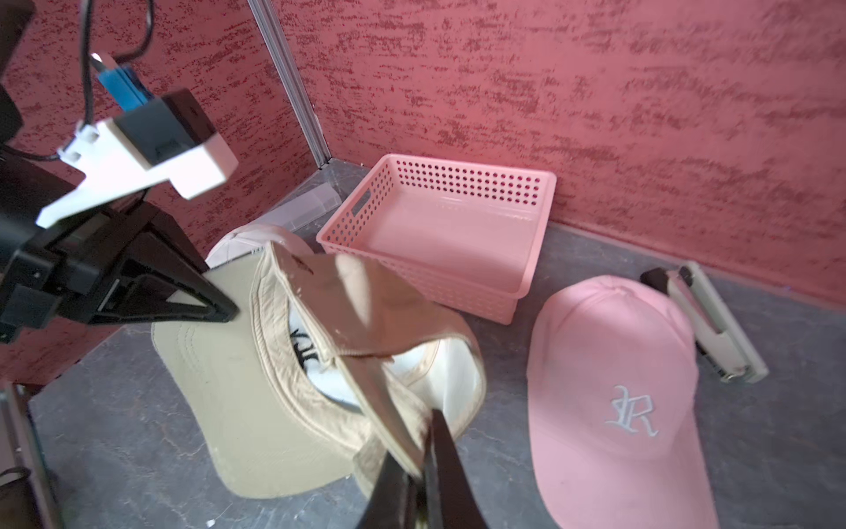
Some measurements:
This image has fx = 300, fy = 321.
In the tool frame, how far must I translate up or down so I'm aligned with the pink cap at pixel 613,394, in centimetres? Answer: down by 14.6
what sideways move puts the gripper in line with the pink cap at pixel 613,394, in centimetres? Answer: right by 18.5
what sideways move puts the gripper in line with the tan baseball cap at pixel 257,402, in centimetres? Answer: left by 13.5
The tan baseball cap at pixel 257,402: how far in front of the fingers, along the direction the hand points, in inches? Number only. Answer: 4.2
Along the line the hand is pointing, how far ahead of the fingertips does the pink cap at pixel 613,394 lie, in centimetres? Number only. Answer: 13.8
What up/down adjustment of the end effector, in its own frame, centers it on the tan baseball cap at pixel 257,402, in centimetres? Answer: down by 12.2
